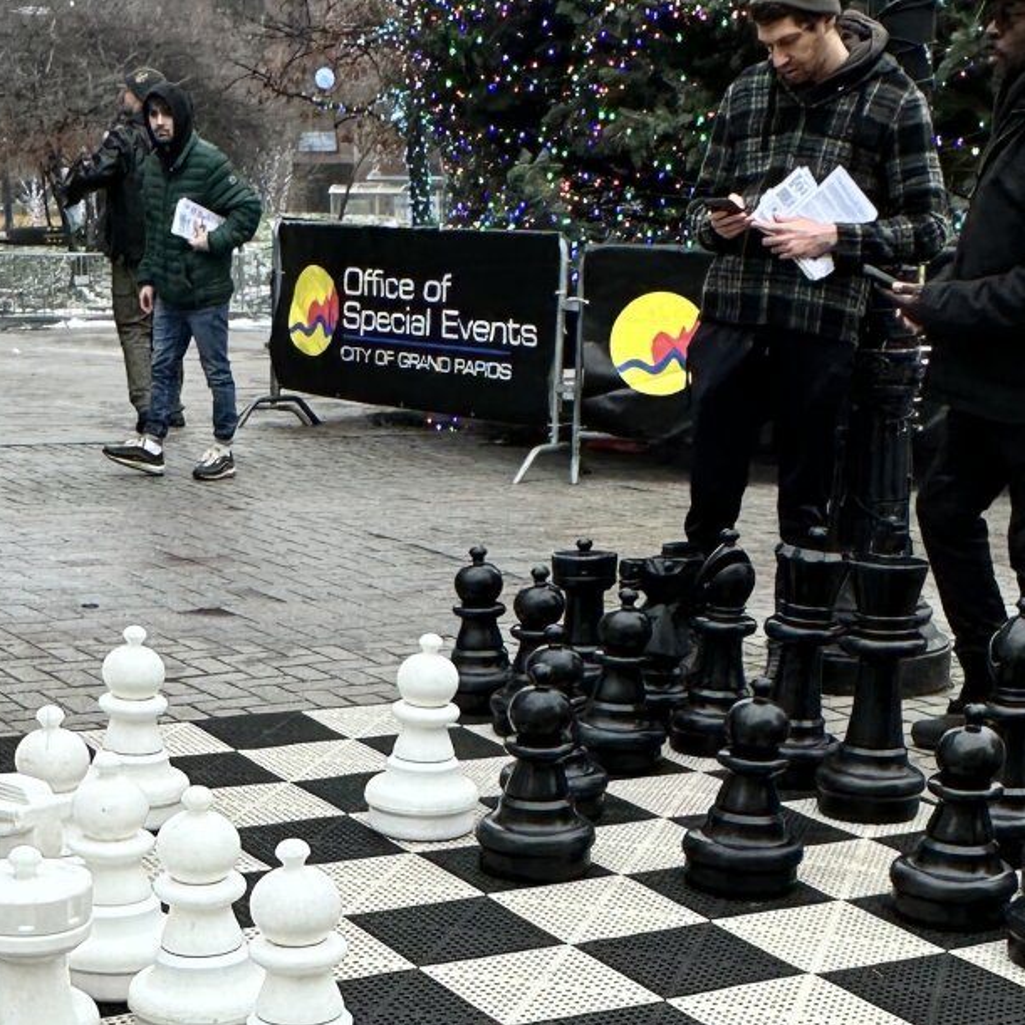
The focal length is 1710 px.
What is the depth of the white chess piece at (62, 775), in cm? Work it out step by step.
Opposite edges: (53, 703), (61, 855)
Real size ≈ 24.9 cm
Size in pixels = √((61 − 53)² + (855 − 703)²) = 152 px
Depth = focal length × real size ÷ size in pixels = 1710 × 24.9 ÷ 152 = 280.1 cm
